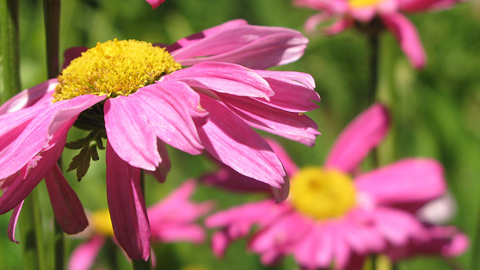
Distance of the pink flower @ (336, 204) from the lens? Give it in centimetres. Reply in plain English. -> The camera sees the pink flower @ (336, 204) at a depth of 22.8 cm.
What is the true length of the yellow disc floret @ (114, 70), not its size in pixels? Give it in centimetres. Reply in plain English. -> A ruler laid along the yellow disc floret @ (114, 70) would read about 1.9 cm.
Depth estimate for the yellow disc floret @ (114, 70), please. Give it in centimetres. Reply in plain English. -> Looking through the camera, the yellow disc floret @ (114, 70) is about 13.4 cm away.
